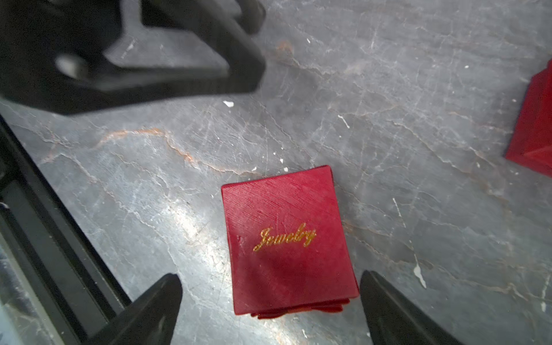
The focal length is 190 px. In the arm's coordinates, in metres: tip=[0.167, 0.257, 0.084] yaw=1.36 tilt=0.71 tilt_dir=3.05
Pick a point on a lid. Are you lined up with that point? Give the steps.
Lid: pixel (277, 203)
Spot straight below the gripper: (277, 265)
Offset right in the picture: about 0.001 m
Offset up in the picture: about 0.039 m
Picture right, in the arm's axes = (cos(yaw), sin(yaw)) = (cos(1.36), sin(1.36)) = (0.209, 0.978)
Picture up, in the arm's axes = (-sin(yaw), cos(yaw)) = (-0.978, 0.209)
Move = offset right * picture right + offset up * picture up = 0.001 * (0.209, 0.978) + 0.039 * (-0.978, 0.209) = (-0.038, 0.009) m
Goal = tip + move = (0.167, 0.257) + (-0.038, 0.009) = (0.129, 0.266) m
Distance to move = sqrt((-0.038)^2 + 0.009^2) = 0.039 m
Lined up (within 0.02 m)? 0.039 >= 0.02, so no
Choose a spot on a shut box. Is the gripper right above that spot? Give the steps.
Shut box: pixel (287, 239)
Spot straight below the gripper: (277, 265)
Offset right in the picture: about 0.008 m
Offset up in the picture: about 0.016 m
Picture right, in the arm's axes = (cos(yaw), sin(yaw)) = (cos(1.36), sin(1.36)) = (0.209, 0.978)
Picture up, in the arm's axes = (-sin(yaw), cos(yaw)) = (-0.978, 0.209)
Move = offset right * picture right + offset up * picture up = 0.008 * (0.209, 0.978) + 0.016 * (-0.978, 0.209) = (-0.014, 0.011) m
Goal = tip + move = (0.167, 0.257) + (-0.014, 0.011) = (0.153, 0.268) m
Distance to move = sqrt((-0.014)^2 + 0.011^2) = 0.018 m
Lined up (within 0.02 m)? 0.018 < 0.02, so yes
